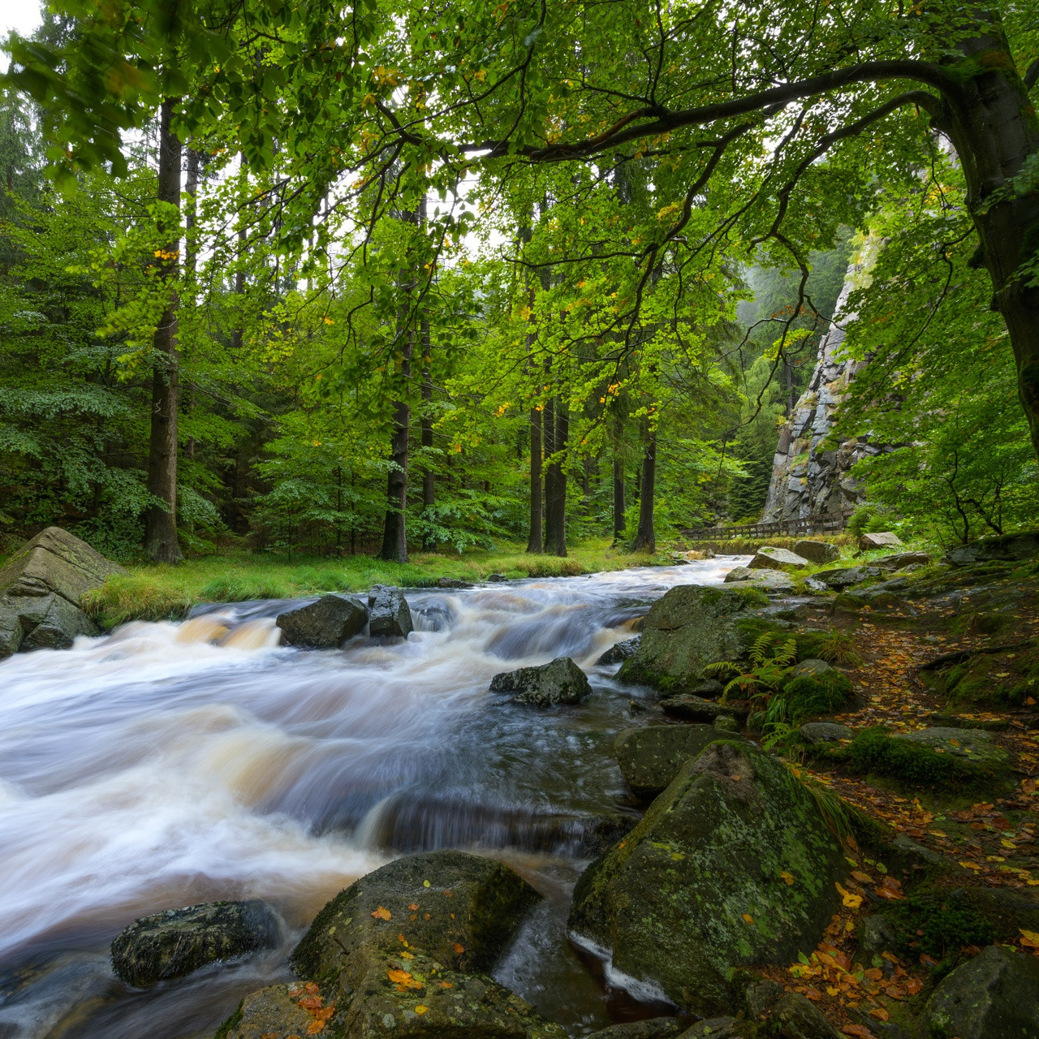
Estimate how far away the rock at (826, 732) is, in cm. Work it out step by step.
Edges: (799, 735), (853, 730)
Actual span ~ 34.6 cm
Apparent span = sqrt((853 - 799)**2 + (735 - 730)**2) = 54 px
Focal length ~ 610 px
Depth = focal length * actual span / apparent span = 610 * 34.6 / 54 = 390.9 cm
